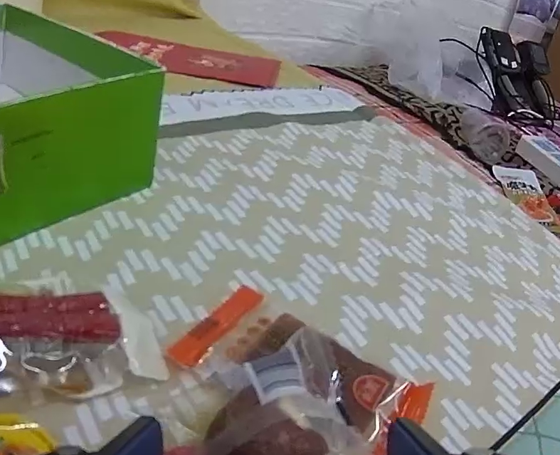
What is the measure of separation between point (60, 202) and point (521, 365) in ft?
0.78

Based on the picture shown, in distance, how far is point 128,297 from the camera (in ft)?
0.71

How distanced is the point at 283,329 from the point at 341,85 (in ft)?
2.15

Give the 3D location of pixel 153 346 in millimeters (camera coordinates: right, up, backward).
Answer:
(-48, -44, -191)

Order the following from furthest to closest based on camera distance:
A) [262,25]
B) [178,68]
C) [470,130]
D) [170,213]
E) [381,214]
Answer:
[262,25] > [470,130] > [178,68] > [381,214] > [170,213]

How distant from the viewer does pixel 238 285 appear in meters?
0.23

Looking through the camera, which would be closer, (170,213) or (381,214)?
(170,213)

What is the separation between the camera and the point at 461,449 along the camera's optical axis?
0.18m

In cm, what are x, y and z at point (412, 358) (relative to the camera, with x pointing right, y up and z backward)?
(5.8, -5.6, -22.2)

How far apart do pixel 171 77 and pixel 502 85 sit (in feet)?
2.46

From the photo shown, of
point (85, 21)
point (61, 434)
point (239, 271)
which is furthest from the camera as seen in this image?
point (85, 21)

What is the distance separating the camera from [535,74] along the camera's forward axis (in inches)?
41.37

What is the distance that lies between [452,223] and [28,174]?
0.823 feet

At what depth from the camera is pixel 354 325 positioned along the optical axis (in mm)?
231

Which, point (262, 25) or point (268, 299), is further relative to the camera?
point (262, 25)

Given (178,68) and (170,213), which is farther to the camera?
(178,68)

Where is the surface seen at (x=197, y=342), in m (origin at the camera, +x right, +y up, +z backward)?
(-0.032, -0.044, -0.199)

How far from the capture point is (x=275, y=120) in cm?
40.4

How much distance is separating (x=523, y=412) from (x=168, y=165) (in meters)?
0.24

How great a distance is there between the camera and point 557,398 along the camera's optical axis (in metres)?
0.22

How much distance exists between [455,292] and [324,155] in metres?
0.15

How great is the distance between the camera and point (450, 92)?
87.2cm

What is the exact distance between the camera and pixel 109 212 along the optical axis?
0.866 ft
